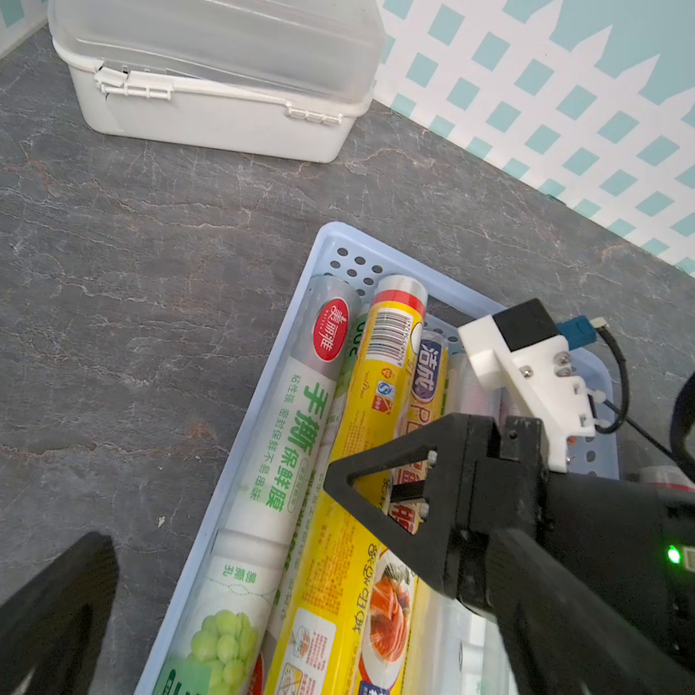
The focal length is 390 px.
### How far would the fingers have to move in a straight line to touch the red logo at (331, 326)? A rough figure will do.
21 centimeters

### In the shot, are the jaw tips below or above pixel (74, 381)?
below

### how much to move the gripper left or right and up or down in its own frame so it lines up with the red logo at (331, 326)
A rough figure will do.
right by 3 centimeters, down by 4 centimeters

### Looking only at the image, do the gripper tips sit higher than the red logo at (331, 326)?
no

